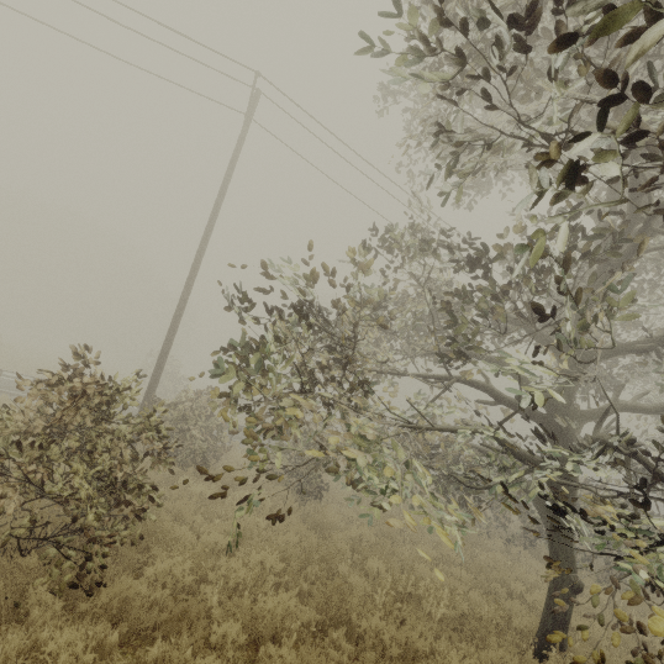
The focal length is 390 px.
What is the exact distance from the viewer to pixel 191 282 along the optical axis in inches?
487

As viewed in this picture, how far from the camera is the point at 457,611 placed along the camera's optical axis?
685cm

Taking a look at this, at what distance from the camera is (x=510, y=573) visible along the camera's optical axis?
32.9ft

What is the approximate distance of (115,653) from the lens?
13.5ft

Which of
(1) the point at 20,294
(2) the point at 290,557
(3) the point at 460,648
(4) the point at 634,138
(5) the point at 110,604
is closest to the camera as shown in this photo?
(4) the point at 634,138

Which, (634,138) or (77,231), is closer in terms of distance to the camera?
(634,138)

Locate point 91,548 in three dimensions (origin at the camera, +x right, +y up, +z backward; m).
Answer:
(-2.82, -2.54, -4.63)

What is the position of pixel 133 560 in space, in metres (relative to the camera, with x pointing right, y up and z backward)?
(-2.99, -3.45, -5.95)

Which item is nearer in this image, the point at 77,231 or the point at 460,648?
the point at 460,648

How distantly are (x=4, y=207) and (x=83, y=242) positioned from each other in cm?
827

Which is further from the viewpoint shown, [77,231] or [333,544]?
[77,231]

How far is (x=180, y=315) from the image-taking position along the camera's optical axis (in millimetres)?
12313

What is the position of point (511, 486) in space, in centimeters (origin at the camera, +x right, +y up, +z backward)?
(254, -219, -562)

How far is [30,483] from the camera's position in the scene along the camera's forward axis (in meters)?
4.71

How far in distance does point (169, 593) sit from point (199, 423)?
6722 millimetres

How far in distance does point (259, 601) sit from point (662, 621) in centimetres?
435

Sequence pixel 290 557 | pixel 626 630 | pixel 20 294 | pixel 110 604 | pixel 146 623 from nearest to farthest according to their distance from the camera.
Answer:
pixel 626 630, pixel 110 604, pixel 146 623, pixel 290 557, pixel 20 294

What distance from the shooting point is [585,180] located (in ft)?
7.12

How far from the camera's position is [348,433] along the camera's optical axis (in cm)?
460

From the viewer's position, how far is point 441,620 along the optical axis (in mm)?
6605

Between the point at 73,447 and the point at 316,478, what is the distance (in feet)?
25.7
